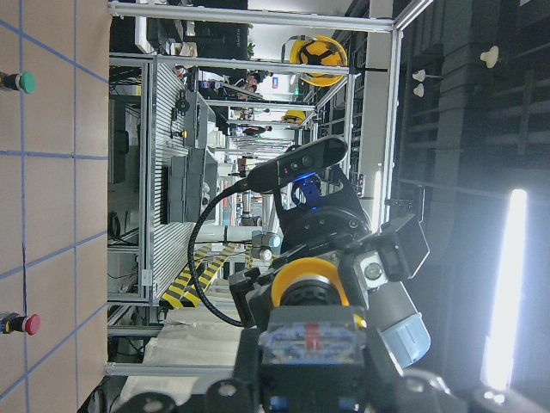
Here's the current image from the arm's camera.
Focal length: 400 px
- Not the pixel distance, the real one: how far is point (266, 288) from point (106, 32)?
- around 4.2ft
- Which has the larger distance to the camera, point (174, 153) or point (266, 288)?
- point (174, 153)
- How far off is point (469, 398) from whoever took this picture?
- around 0.3ft
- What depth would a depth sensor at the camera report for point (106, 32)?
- around 4.0ft
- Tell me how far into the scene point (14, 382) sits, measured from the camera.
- around 2.7ft
